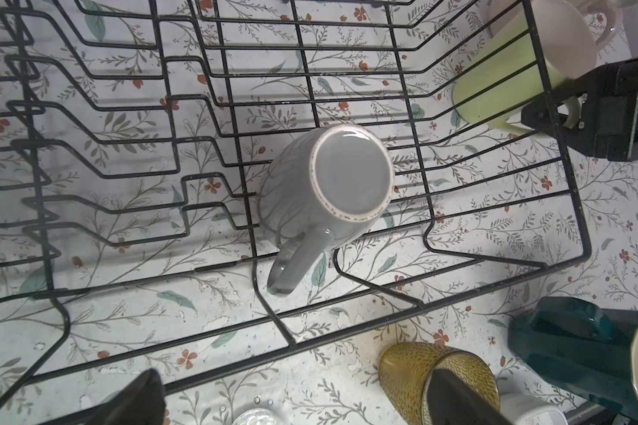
- fingertip plane to the yellow-green mug at (568,41) (inches): 10.3
- the yellow-green mug at (568,41) side relative to gripper (left/right): right
- L/R offset to the grey mug at (328,184) (inches; positive means right): 0.5
